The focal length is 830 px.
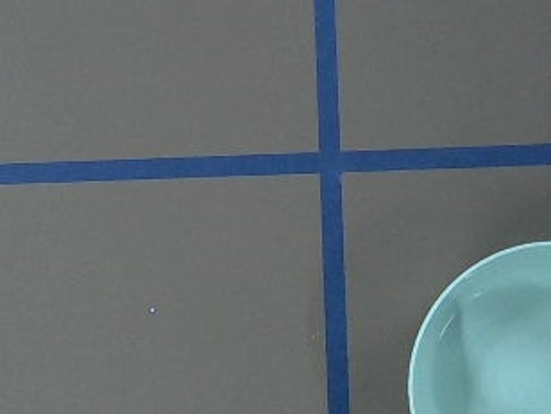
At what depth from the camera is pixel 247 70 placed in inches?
15.74

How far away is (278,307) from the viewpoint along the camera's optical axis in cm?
38.9

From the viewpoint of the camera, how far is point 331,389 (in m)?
0.385

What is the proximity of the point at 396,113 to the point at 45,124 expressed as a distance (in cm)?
16.8

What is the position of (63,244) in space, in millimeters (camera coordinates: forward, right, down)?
(393, -102, 18)

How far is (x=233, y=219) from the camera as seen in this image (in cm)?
39.3

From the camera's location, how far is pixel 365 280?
391 mm

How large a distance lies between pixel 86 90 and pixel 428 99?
0.163 metres

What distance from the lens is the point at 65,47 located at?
402mm

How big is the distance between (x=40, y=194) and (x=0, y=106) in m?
0.048

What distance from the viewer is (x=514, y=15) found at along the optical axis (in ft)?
1.319

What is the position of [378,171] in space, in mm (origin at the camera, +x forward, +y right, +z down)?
(394, 48, -17)

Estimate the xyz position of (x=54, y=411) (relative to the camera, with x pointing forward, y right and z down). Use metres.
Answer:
(0.385, -0.105, 0.097)

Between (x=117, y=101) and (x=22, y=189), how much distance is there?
0.062 meters

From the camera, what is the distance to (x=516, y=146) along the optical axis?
1.294ft

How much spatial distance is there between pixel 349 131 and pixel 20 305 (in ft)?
0.582

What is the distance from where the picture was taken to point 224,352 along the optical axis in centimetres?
38.7

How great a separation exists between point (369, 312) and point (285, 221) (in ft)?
0.190
